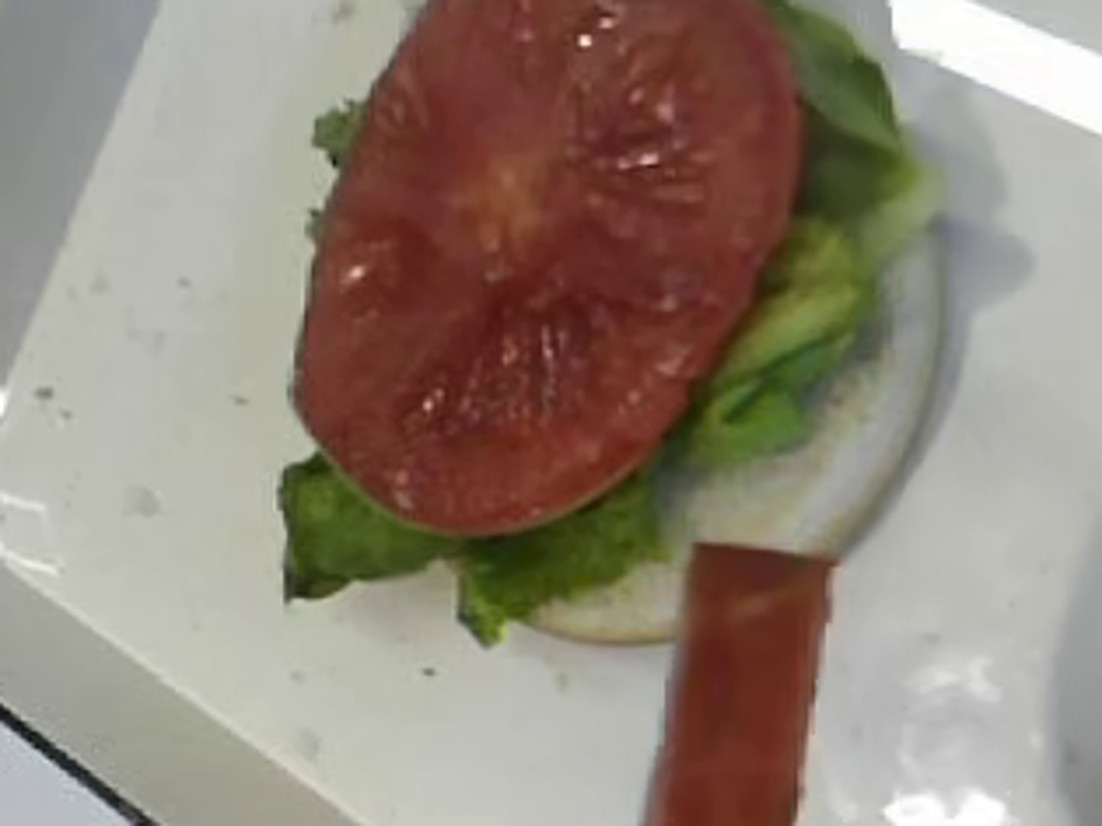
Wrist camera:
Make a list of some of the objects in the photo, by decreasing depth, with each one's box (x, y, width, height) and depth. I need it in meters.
- green lettuce leaf: [280, 455, 178, 147]; 0.251 m
- green lettuce leaf: [311, 98, 53, 70]; 0.245 m
- green lettuce leaf: [455, 472, 210, 172]; 0.240 m
- gray round bread: [528, 231, 417, 413]; 0.229 m
- green lettuce leaf: [679, 217, 196, 249]; 0.208 m

